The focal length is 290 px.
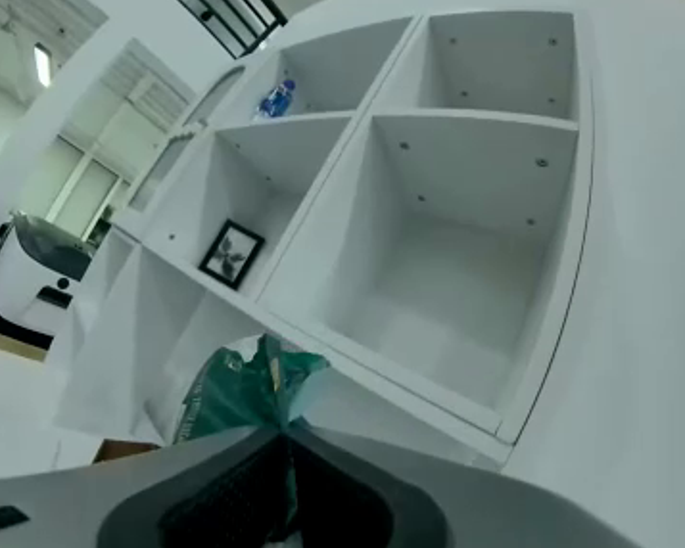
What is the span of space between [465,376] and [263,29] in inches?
117.55

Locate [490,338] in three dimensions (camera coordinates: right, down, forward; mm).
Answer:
(227, 95, 429)

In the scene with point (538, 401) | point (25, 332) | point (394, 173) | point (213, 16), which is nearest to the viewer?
point (538, 401)

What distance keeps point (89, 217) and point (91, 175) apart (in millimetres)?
888

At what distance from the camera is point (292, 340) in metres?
0.286

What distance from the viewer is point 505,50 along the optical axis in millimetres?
444

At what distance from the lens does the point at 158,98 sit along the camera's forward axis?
2.002 m

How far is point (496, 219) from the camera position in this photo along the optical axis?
0.462 m

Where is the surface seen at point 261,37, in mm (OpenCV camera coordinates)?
(-605, -2070, 2056)

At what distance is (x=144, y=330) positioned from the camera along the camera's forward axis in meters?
0.583

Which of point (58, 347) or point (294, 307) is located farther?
point (58, 347)

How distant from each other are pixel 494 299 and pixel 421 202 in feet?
0.680

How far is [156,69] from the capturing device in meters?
1.536

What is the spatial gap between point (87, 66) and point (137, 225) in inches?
64.31

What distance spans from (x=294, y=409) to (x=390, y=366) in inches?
5.74

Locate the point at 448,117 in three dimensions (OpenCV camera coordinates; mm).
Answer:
(133, -187, 331)

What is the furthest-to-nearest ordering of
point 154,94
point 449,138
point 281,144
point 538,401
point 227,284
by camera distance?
point 154,94, point 227,284, point 281,144, point 449,138, point 538,401

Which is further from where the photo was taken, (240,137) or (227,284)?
(227,284)

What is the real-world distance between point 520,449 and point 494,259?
1.162 feet

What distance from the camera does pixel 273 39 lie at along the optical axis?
6.745 feet

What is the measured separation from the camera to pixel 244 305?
0.334 metres

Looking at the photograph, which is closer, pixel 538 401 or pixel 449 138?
pixel 538 401

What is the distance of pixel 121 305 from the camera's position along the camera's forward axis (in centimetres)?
52.4
